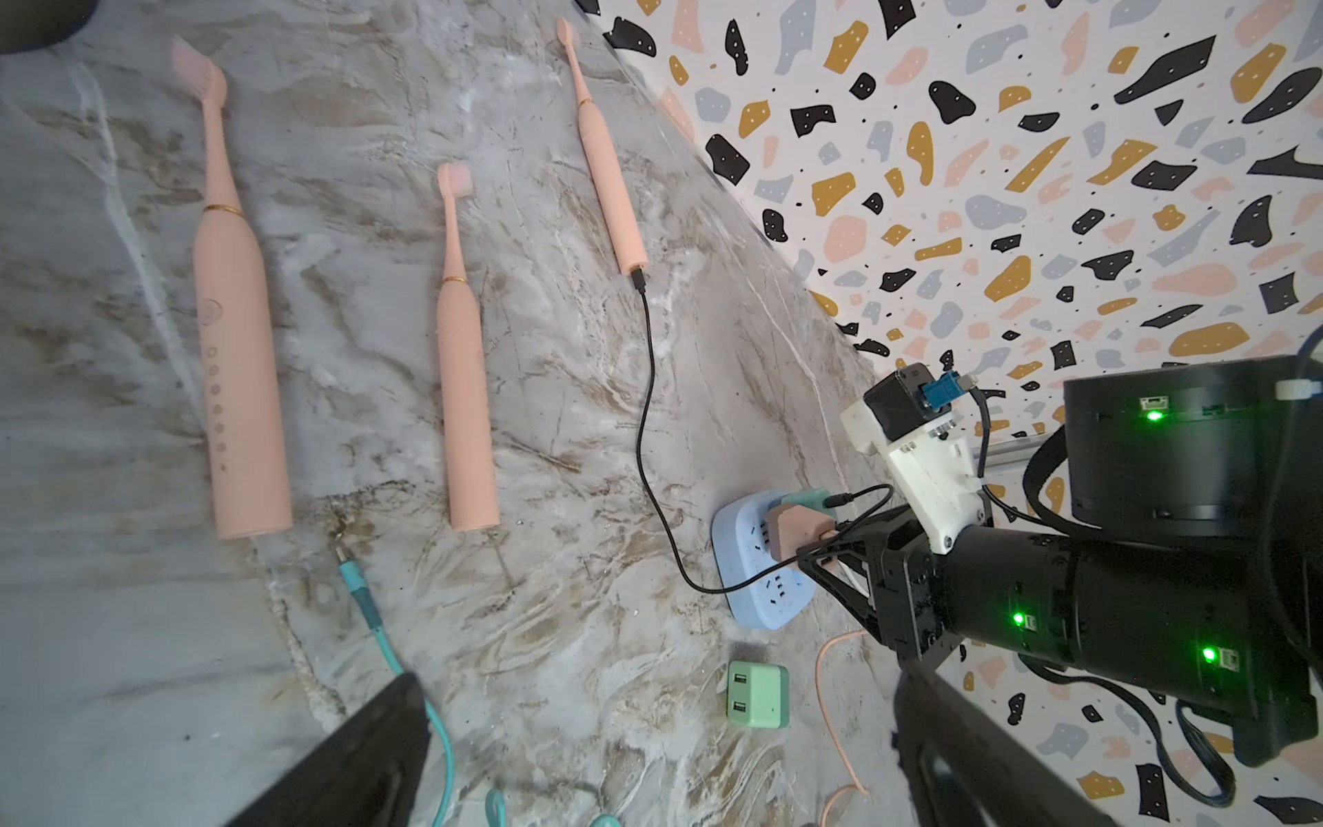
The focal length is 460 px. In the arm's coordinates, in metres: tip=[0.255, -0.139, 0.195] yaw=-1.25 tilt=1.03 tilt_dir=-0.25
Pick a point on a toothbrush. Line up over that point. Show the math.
Toothbrush: pixel (608, 180)
Going straight down, the gripper lands at: (398, 641)
Error right in the picture ≈ 0.098 m
Error up in the picture ≈ 0.317 m
Picture right, in the arm's axes = (cos(yaw), sin(yaw)) = (cos(-1.25), sin(-1.25)) = (0.315, -0.949)
Picture up, in the arm's axes = (-sin(yaw), cos(yaw)) = (0.949, 0.315)
Move = error right · picture right + error up · picture up = 0.098 · (0.315, -0.949) + 0.317 · (0.949, 0.315) = (0.332, 0.007) m
New position = tip + move = (0.255, -0.139) + (0.332, 0.007) = (0.587, -0.132) m
Length of the move = √(0.332² + 0.007²) = 0.332 m
Lined up already (within 0.02 m)? 0.332 ≥ 0.02, so no
